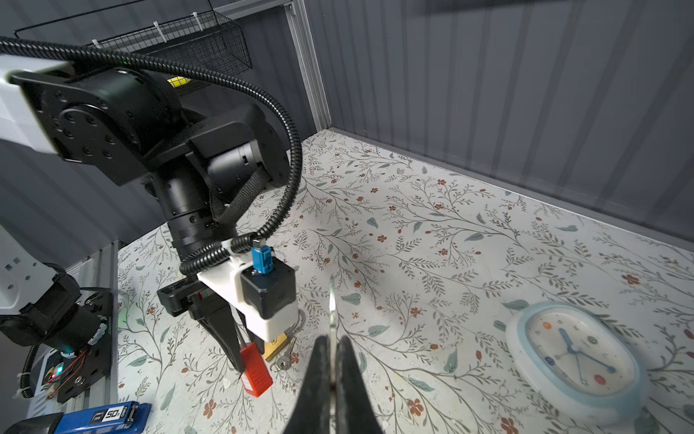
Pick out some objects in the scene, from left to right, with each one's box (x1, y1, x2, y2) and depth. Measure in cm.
black wire basket: [95, 11, 252, 94], 63.0 cm
white round clock: [506, 302, 647, 425], 24.4 cm

